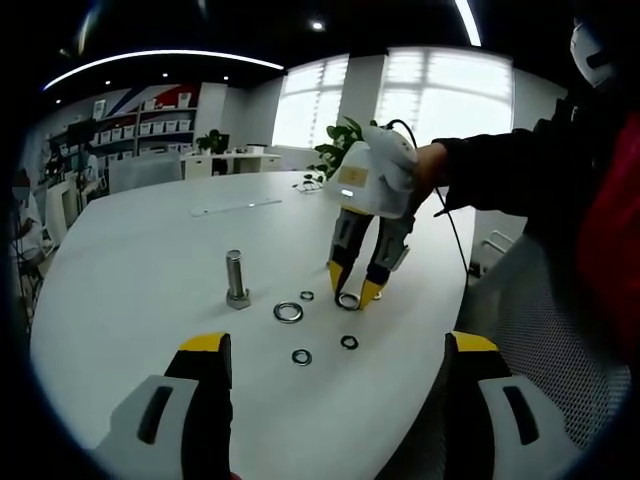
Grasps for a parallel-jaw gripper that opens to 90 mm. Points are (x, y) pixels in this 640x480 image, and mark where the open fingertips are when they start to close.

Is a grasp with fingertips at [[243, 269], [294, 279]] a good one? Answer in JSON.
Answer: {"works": false, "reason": "finger_hits_object"}

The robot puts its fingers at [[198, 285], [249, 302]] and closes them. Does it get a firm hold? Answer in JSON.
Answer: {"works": false, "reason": "misses"}

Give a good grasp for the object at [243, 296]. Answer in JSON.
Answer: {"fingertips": [[211, 281], [258, 276]]}

